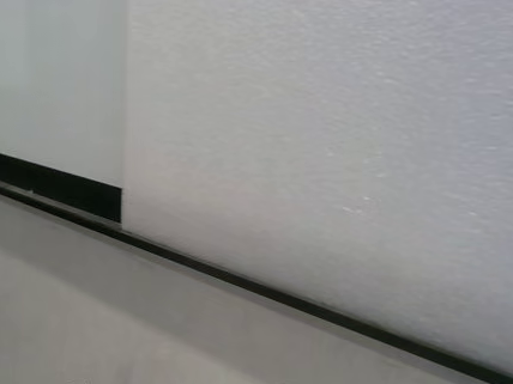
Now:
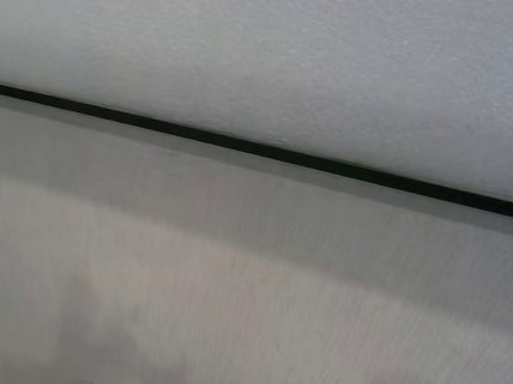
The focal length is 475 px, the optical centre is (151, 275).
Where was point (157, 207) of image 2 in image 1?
[239, 369]
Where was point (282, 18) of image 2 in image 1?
[382, 209]
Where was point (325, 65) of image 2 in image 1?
[429, 255]
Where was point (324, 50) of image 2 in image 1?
[428, 242]
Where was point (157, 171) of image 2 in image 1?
[242, 335]
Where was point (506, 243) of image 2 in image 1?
out of view
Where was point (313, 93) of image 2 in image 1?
[416, 281]
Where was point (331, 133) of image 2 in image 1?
[436, 320]
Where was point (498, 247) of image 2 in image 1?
out of view
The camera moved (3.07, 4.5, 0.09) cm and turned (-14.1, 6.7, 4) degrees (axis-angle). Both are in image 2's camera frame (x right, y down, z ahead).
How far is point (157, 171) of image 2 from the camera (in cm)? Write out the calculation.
In image 1: (242, 335)
Lens distortion: small
Corrected for the turn = (242, 335) rotated by (14.1, -6.7, -4) degrees = (185, 213)
Shift in y = 213 − 171 = 42 px
Pixels from centre = 213 − 275 = -62 px
Depth = (focal length × move down − pixels from centre × move ahead) ÷ shift = (475 × 4.5 − (-62) × 0.09) ÷ 42 = (2137.5 − (-5.58)) ÷ 42 = 2143.08 ÷ 42 = 51.0 cm
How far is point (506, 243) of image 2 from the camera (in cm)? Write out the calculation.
In image 1: out of view, so can't triangulate
Depth by eye ≈ 38.1 cm
